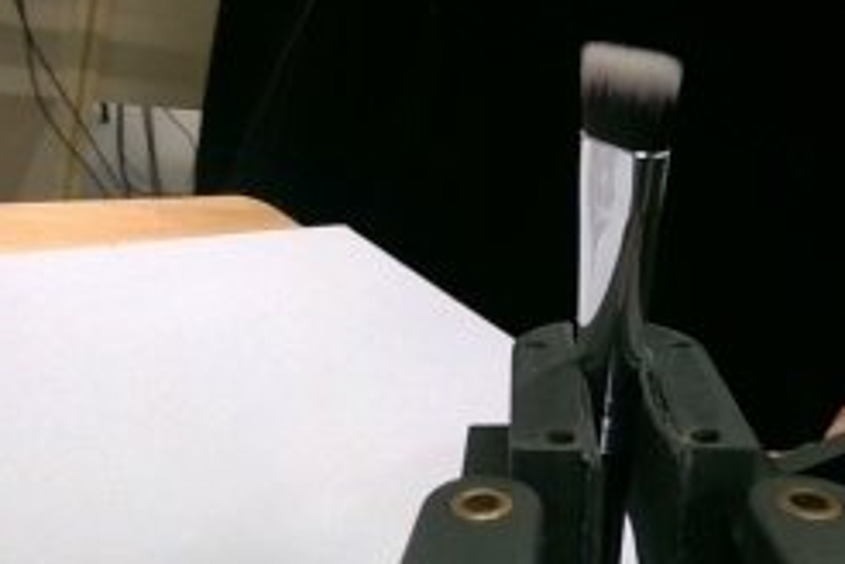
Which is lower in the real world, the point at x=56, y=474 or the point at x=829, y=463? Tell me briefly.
The one that's lower is the point at x=56, y=474.
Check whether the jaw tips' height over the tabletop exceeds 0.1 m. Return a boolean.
True
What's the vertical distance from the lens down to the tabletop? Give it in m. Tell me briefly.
The lens's height over the tabletop is 0.228 m.
